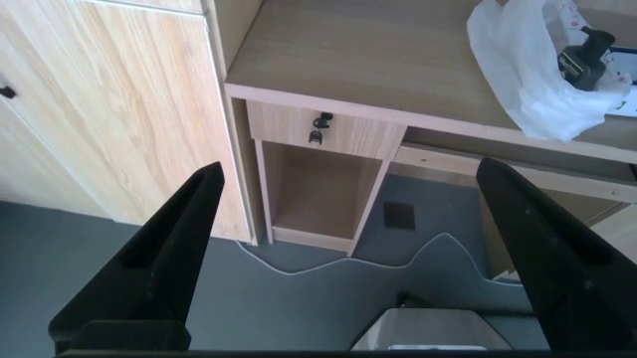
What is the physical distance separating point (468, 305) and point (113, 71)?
117.0 centimetres

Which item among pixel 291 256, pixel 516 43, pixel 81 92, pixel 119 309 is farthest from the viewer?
pixel 291 256

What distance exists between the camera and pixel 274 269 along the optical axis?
110.7 centimetres

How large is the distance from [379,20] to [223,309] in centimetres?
91.8

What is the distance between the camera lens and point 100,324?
0.220 feet

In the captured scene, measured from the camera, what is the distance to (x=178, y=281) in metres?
0.09

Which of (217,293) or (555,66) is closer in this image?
(555,66)

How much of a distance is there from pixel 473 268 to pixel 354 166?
1.815ft

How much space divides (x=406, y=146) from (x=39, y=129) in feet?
2.60

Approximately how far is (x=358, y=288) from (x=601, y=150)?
75.5 cm

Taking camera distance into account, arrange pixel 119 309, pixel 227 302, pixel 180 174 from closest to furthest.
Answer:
pixel 119 309 → pixel 180 174 → pixel 227 302

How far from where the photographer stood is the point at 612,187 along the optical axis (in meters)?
0.65

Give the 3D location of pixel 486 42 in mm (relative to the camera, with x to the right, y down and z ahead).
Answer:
(321, -275, 620)

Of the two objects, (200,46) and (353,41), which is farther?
(353,41)

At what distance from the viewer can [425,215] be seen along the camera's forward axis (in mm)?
1261

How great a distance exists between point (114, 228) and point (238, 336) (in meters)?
0.58

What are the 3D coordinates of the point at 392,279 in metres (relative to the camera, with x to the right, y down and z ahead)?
(0.255, 0.319, 1.119)

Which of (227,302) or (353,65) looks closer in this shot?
(353,65)

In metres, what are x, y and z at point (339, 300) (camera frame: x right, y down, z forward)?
(0.072, 0.373, 1.069)

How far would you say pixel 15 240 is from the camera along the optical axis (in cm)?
108.6

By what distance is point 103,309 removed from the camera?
0.07 m

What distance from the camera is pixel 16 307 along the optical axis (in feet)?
3.21

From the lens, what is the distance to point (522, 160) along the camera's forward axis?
65.1 centimetres
